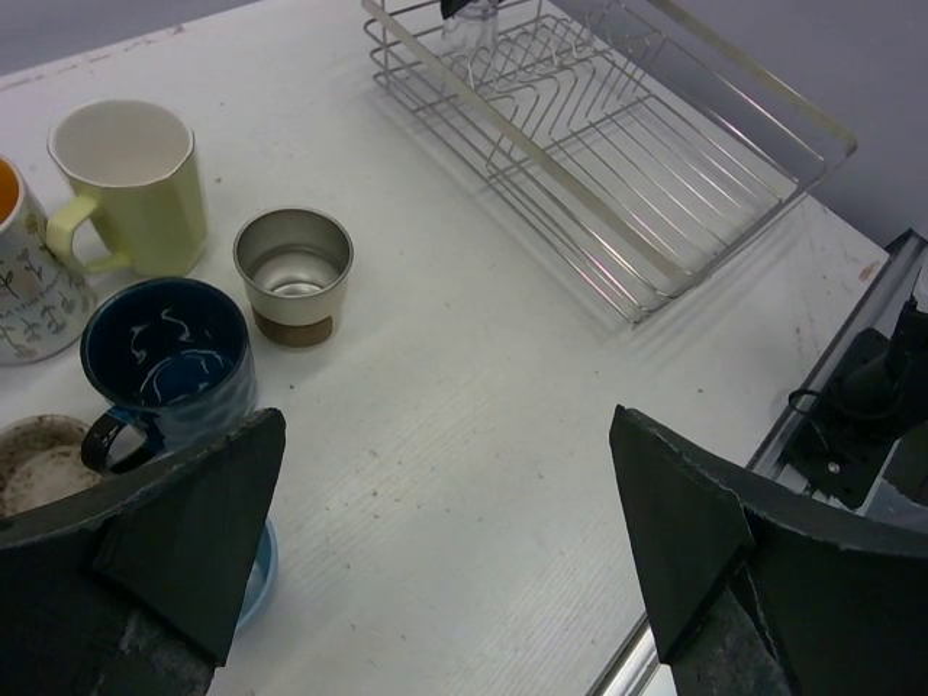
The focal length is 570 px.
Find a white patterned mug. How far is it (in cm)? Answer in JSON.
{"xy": [47, 300], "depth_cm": 35.3}
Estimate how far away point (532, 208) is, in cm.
55.9
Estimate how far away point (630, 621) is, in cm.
38.8
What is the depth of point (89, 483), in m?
0.35
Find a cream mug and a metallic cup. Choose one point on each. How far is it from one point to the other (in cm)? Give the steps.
Cream mug: at (123, 152), depth ≈ 36.9 cm
Metallic cup: at (295, 254), depth ≈ 42.9 cm
Difference across the image ≈ 11.1 cm
Depth difference = 42.9 - 36.9 = 6.0 cm
Straight-line distance = sqrt(difference across the image^2 + depth difference^2) = sqrt(11.1^2 + 6.0^2) = 12.6 cm
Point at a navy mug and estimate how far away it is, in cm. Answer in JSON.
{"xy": [166, 348], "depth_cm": 37.9}
